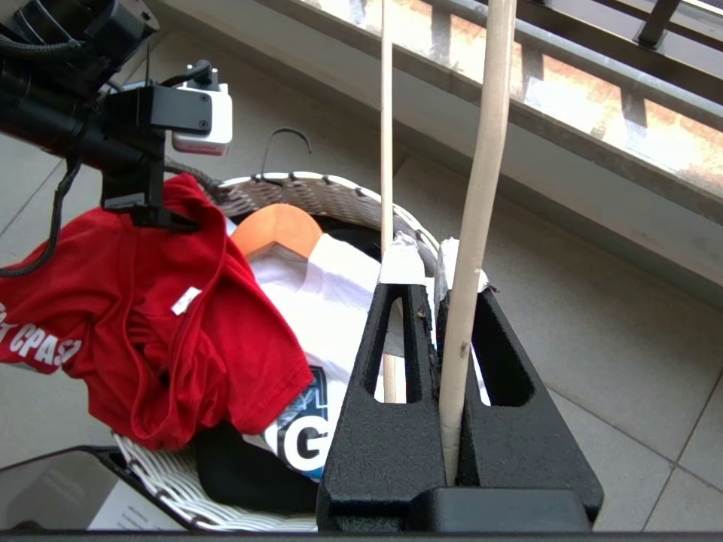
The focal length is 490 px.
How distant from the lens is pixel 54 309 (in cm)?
43.0

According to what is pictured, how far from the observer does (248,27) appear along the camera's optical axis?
0.819 meters

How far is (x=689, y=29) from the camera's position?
48.0 cm

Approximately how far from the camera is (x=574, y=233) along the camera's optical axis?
76.8 centimetres

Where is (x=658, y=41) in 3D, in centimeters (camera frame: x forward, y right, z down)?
(48.0, 30.3, -23.5)

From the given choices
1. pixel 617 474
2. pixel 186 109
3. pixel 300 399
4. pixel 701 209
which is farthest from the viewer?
pixel 617 474

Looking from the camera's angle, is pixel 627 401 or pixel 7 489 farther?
pixel 627 401

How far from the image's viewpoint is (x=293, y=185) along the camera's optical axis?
521mm

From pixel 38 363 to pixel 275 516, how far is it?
0.247 metres

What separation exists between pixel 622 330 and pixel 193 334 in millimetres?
617

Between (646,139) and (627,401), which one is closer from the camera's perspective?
(646,139)

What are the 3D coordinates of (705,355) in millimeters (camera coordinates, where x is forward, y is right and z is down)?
(689, 505, 124)

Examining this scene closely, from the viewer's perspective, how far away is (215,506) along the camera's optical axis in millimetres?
459

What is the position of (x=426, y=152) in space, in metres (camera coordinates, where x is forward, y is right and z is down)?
(0.843, 0.113, -0.205)

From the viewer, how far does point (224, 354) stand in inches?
17.58

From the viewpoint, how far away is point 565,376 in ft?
2.378

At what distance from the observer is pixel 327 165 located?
893 millimetres

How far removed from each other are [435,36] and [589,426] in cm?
57.9

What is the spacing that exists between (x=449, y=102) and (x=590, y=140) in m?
0.195

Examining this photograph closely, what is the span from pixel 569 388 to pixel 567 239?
0.764 ft

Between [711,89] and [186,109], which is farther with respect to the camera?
[711,89]

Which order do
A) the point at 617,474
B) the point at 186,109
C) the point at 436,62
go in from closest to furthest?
the point at 186,109 → the point at 436,62 → the point at 617,474

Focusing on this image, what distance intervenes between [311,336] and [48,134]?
0.815ft
